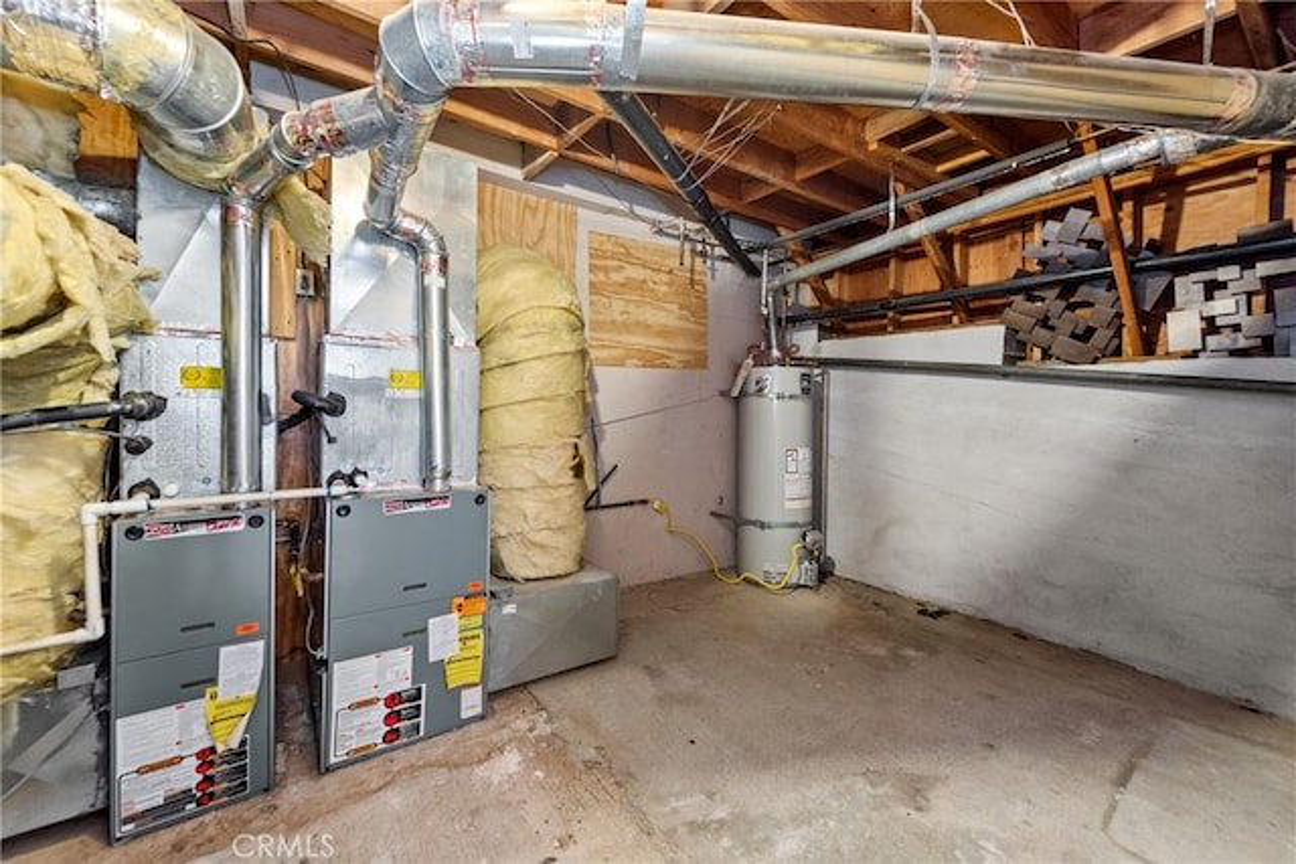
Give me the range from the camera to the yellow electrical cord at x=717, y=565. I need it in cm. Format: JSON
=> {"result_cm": 323.2}
